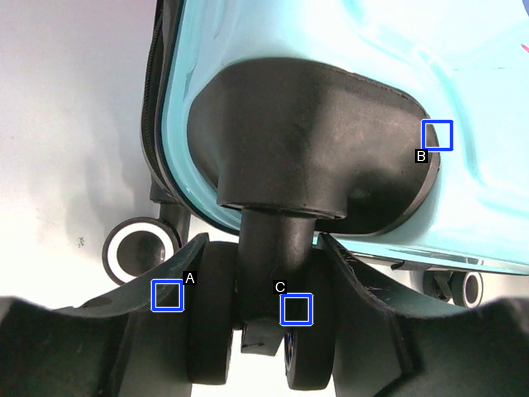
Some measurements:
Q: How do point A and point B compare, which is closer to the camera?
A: point A
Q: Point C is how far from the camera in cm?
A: 9.9 cm
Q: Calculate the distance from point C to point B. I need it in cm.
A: 7.4 cm
